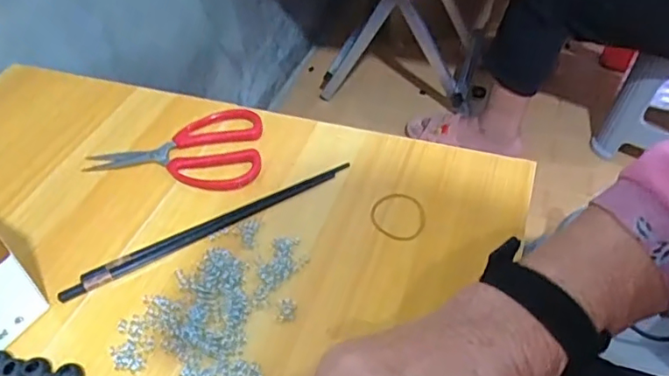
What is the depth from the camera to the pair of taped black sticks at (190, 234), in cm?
45.7
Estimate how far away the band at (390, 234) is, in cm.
45.8
